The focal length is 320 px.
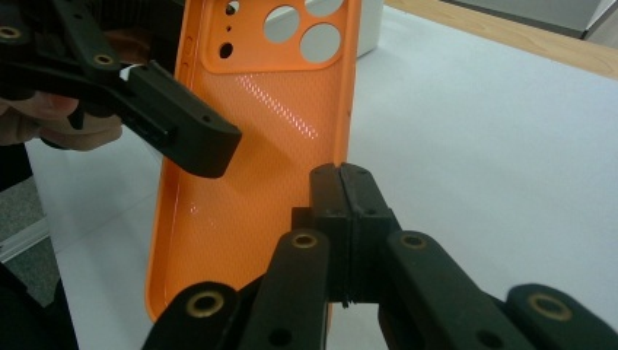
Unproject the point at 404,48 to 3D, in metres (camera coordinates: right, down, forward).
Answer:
(0.119, -0.156, 0.391)

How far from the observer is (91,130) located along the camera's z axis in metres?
0.17

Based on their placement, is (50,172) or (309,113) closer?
(309,113)

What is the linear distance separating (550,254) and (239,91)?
22.8cm

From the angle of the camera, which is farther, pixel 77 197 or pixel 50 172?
pixel 50 172

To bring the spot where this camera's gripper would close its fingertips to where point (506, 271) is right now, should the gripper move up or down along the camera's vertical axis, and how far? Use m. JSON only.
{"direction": "down", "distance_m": 0.058}

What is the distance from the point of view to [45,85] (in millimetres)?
120

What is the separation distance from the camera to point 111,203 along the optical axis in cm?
28.9

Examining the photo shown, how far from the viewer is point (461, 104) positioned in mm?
317

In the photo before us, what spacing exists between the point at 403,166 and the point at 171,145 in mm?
202

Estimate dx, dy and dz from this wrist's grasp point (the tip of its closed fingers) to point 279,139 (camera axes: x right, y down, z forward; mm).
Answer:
(-19, -19, 0)

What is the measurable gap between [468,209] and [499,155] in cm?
6.7

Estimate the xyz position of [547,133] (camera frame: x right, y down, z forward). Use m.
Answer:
(0.213, -0.037, 0.281)

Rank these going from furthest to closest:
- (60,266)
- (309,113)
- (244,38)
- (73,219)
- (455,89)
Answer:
(455,89)
(73,219)
(60,266)
(244,38)
(309,113)

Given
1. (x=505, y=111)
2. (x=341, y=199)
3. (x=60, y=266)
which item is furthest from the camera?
(x=505, y=111)

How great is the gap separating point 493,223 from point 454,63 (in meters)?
0.21

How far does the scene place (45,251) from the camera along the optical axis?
3.309ft

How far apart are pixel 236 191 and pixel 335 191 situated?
0.05 meters

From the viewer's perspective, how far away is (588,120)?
0.935 ft

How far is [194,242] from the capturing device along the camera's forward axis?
121 millimetres

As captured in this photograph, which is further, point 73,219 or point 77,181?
point 77,181

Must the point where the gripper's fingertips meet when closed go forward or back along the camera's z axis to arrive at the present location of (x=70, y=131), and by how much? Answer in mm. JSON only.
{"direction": "forward", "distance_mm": 63}

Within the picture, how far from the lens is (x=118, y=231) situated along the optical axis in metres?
0.27

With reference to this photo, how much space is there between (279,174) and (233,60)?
56 millimetres

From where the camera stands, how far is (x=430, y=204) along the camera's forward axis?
0.816ft

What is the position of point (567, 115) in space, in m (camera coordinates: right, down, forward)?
(0.240, -0.054, 0.291)

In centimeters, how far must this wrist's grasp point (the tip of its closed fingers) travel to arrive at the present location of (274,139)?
2.8
